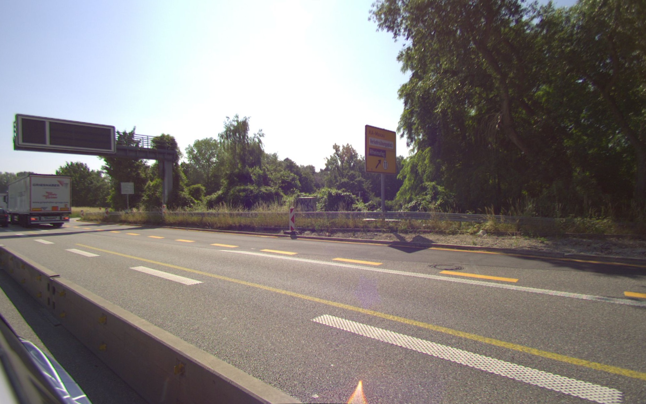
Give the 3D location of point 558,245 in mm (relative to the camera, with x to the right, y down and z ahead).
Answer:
(7315, 1322, 10217)

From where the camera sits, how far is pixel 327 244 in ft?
40.6

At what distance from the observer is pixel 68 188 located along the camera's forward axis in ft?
83.4

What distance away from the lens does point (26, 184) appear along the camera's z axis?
25507 mm

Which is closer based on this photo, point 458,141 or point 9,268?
point 9,268

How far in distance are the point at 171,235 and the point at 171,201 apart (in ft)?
38.2

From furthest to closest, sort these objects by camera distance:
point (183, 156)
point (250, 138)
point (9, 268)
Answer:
point (250, 138)
point (183, 156)
point (9, 268)

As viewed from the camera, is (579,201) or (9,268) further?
(579,201)

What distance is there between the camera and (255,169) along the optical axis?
30009mm

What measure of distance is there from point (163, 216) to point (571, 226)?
79.8ft

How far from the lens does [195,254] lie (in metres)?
10.7

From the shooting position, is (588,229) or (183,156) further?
(183,156)

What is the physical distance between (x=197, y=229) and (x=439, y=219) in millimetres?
14822

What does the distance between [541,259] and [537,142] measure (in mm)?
11398

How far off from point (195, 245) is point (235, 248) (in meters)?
2.22

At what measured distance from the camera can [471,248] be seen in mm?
10010

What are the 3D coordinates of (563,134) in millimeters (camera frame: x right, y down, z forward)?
(13252, -3502, 18121)

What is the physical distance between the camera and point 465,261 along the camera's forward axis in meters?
8.31

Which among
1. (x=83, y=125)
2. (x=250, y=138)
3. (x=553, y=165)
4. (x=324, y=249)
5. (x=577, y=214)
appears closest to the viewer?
(x=324, y=249)

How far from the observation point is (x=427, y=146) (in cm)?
2282

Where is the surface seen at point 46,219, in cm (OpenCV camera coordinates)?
(-1989, 134, 2456)

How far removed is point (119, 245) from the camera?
13560mm

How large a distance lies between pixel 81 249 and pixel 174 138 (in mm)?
18930
